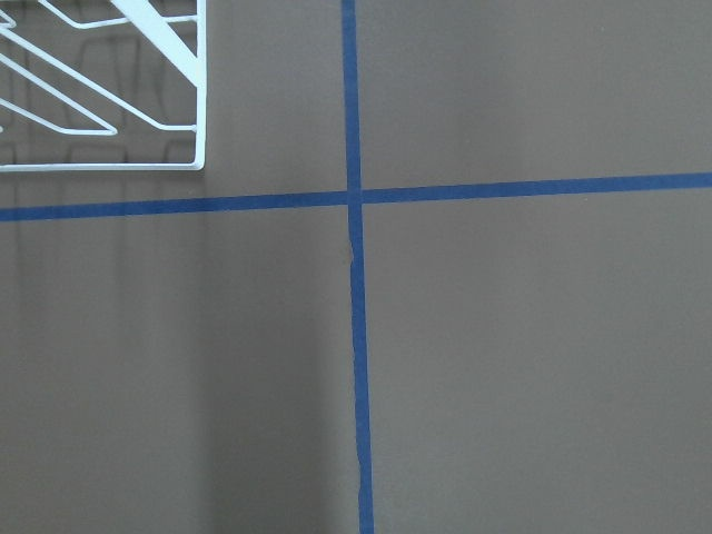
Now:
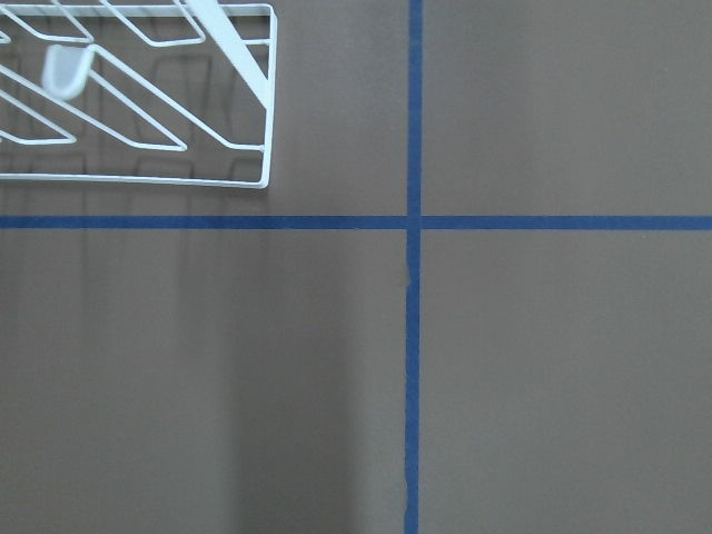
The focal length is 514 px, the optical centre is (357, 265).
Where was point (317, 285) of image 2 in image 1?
[259, 266]
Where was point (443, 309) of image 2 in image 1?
[388, 284]
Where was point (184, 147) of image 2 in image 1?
[114, 131]
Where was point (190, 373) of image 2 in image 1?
[134, 363]
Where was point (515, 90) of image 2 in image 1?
[451, 58]
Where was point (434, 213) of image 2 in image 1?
[374, 186]
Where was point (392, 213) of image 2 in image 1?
[332, 188]
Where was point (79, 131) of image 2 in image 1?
[7, 122]
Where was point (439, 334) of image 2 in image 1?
[386, 309]
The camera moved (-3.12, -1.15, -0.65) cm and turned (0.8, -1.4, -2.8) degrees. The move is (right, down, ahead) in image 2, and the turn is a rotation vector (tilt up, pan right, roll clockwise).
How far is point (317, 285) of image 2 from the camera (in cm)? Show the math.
Same point in image 1: (259, 266)
Lens distortion: small
With the camera's turn undone = (259, 266) rotated by (-0.8, 1.4, 2.8) degrees = (272, 269)
Shift in x = 272 - 317 = -45 px
Pixels from centre = 272 - 357 = -85 px
Depth = (focal length × move right - pixels from centre × move ahead) / shift = (514 × (-3.12) - (-85) × (-0.65)) / (-45) = (-1603.68 - 55.25) / (-45) = -1658.93 / (-45) = 36.9 cm
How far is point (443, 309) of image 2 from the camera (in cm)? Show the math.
Same point in image 1: (388, 284)
Lens distortion: small
With the camera's turn undone = (388, 284) rotated by (-0.8, 1.4, 2.8) degrees = (400, 293)
Shift in x = 400 - 443 = -43 px
Pixels from centre = 400 - 357 = 43 px
Depth = (focal length × move right - pixels from centre × move ahead) / shift = (514 × (-3.12) - 43 × (-0.65)) / (-43) = (-1603.68 - (-27.95)) / (-43) = -1575.73 / (-43) = 36.6 cm
